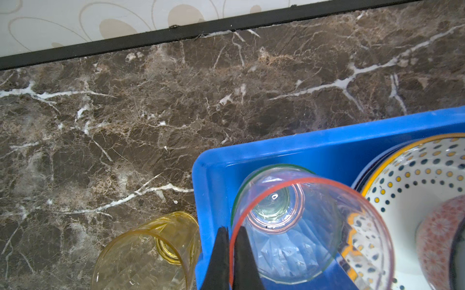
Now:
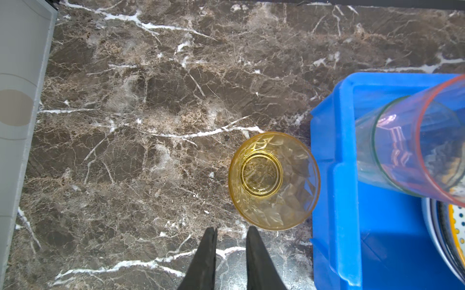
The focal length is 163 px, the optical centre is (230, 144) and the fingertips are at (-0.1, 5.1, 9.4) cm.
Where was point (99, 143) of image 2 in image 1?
[14, 233]
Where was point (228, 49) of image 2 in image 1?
[129, 104]
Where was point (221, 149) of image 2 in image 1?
[137, 215]
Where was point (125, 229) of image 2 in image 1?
out of view
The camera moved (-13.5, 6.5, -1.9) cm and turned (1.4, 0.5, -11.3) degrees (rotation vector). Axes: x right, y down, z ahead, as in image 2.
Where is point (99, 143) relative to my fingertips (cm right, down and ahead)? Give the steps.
In image 1: (14, 233)
Lens distortion: small
With the camera's turn undone = (14, 233) rotated by (-1.4, -0.5, 11.3) degrees = (-6, 194)
Disparity in x = -6 - 99 = -105 px
Pixels from centre = -6 - 230 = -236 px
Depth = (focal length * move right - pixels from centre * move ahead) / disparity = (163 * (-13.5) - (-236) * (-1.9)) / (-105) = (-2200.5 - 448.4) / (-105) = -2648.9 / (-105) = 25.2 cm
Right of the camera = (x - centre x) * depth / focal length = (99 - 230) * 25.2 / 163 = -20.3 cm
Down from the camera = (y - centre y) * depth / focal length = (143 - 144) * 25.2 / 163 = -0.2 cm
Offset = (right, down, depth) - fingertips = (-20.3, -0.2, 25.2) - (-0.1, 5.1, 9.4) = (-20.2, -5.3, 15.8) cm
Between the fingers? no
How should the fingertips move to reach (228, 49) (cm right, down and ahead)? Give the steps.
In image 1: (129, 104)
Lens distortion: small
With the camera's turn undone = (129, 104) rotated by (-1.4, -0.5, 11.3) degrees = (137, 89)
Disparity in x = 137 - 228 = -91 px
Pixels from centre = 137 - 230 = -93 px
Depth = (focal length * move right - pixels from centre * move ahead) / disparity = (163 * (-13.5) - (-93) * (-1.9)) / (-91) = (-2200.5 - 176.7) / (-91) = -2377.2 / (-91) = 26.1 cm
Right of the camera ~ -0.3 cm
Down from the camera ~ -14.3 cm
Offset = (right, down, depth) - fingertips = (-0.3, -14.3, 26.1) - (-0.1, 5.1, 9.4) = (-0.2, -19.4, 16.7) cm
Between the fingers? no
